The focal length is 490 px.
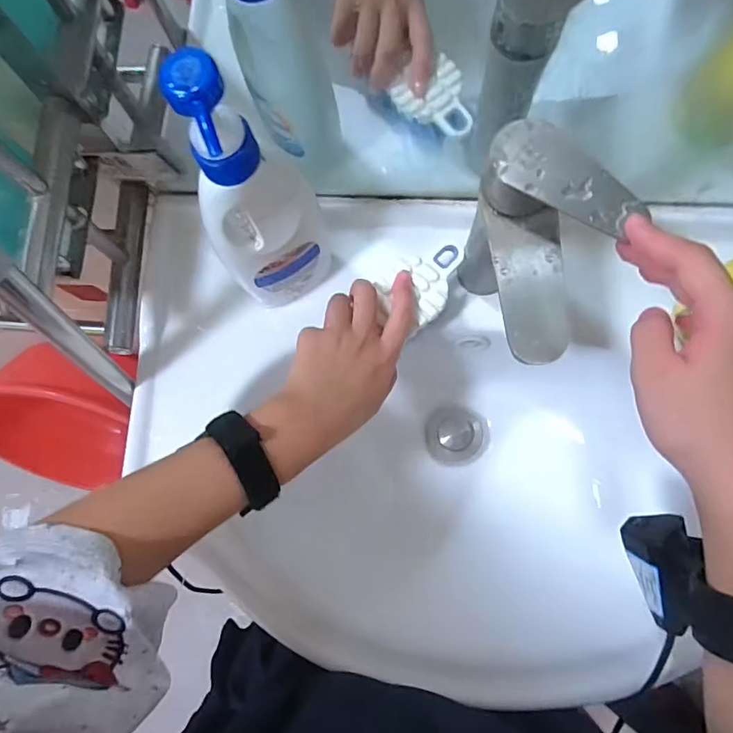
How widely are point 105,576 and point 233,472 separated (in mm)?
87

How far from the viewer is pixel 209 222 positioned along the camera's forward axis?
32.9 centimetres

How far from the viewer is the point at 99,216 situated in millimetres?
449

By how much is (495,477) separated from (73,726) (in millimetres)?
426

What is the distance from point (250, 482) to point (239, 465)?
0.015 m

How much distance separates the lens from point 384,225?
1.488ft

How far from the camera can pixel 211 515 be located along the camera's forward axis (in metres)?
0.278

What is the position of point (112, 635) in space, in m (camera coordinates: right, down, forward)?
(-0.126, 0.135, 0.224)

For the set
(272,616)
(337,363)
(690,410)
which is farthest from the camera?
(272,616)

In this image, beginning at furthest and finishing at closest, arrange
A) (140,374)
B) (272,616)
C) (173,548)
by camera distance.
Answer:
(140,374) > (272,616) > (173,548)

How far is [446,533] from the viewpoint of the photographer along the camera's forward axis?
1.656ft

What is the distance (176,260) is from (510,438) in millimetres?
377

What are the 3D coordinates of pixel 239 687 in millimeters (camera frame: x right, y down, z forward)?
(-113, 286, 399)

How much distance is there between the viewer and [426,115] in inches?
17.38

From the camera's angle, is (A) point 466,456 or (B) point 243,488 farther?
(A) point 466,456

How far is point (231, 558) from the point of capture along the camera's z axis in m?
0.392

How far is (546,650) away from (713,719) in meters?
0.204

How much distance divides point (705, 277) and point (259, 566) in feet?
1.216

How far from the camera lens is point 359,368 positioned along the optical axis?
0.349 m

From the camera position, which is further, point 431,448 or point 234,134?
point 431,448

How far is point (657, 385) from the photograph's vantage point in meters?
0.247

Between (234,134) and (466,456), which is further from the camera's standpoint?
(466,456)

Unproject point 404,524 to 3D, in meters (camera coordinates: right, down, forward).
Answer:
(0.040, 0.170, 0.504)
